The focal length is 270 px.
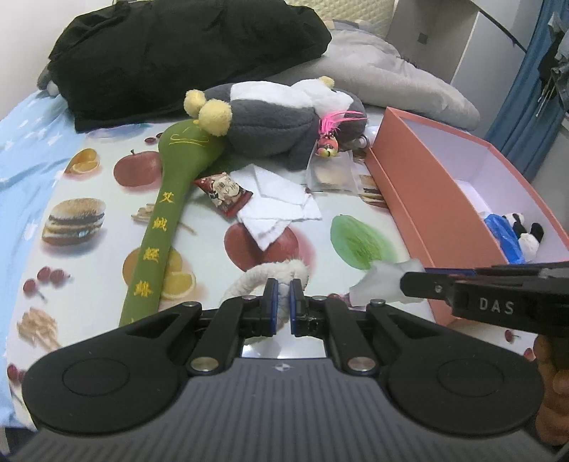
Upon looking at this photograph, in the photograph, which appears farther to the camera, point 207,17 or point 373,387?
point 207,17

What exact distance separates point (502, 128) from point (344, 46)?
1788mm

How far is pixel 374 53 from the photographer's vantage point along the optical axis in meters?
0.871

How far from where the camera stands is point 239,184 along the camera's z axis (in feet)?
1.156

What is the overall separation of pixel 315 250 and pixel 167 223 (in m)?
0.169

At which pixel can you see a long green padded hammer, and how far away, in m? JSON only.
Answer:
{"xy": [167, 213], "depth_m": 0.264}

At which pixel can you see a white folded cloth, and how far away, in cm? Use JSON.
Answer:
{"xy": [281, 210], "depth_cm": 34.2}

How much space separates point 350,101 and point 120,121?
432 mm

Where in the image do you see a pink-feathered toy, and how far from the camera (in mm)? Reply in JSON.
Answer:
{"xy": [329, 140], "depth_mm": 390}

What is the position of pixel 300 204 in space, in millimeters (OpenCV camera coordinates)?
(22, -27, 357)

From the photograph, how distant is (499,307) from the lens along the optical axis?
0.087 metres

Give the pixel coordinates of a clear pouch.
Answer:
(333, 174)

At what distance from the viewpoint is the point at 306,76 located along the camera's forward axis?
0.540 m

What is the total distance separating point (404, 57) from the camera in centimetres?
166.5

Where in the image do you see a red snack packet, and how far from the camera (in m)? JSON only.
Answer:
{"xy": [224, 194], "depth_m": 0.316}

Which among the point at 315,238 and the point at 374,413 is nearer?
the point at 374,413

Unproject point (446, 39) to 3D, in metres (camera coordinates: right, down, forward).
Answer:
(1.237, -1.404, 1.372)

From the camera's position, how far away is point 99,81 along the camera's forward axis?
36.5 cm

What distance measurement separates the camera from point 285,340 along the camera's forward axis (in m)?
0.228

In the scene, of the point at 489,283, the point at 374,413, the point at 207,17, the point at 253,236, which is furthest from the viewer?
the point at 207,17

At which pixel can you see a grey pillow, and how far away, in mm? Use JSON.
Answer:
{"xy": [391, 82], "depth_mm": 625}

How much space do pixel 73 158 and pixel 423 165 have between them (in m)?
0.546

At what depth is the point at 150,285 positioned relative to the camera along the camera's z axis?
0.211m
